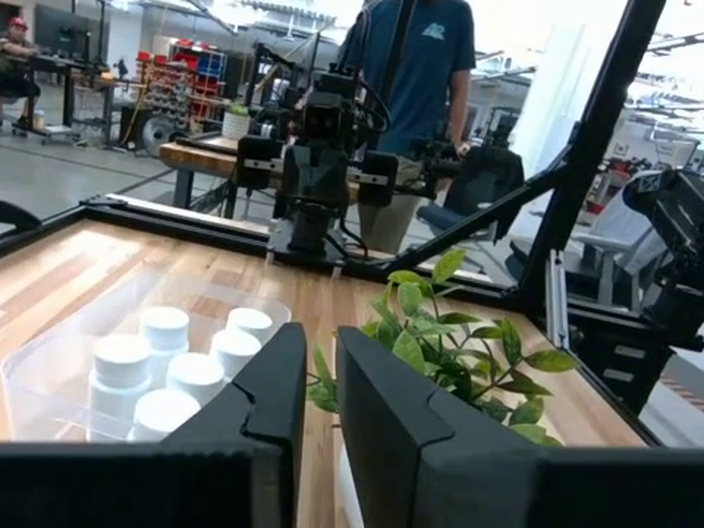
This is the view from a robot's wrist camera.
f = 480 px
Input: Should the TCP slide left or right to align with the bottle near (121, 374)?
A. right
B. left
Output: B.
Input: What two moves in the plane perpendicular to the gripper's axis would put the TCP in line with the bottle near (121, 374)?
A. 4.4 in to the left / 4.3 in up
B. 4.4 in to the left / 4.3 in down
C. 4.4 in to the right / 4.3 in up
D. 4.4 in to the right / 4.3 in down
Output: B.
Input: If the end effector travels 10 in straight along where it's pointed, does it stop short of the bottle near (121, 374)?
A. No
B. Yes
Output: A.
